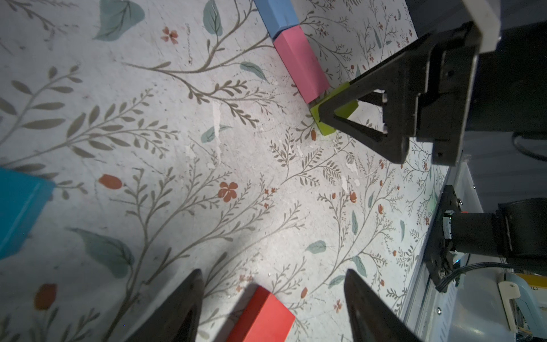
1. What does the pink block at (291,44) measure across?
Roughly 3.1 centimeters.
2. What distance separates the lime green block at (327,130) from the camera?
Its depth is about 19.3 centimeters.
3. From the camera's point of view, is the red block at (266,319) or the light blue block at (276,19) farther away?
I'd go with the light blue block.
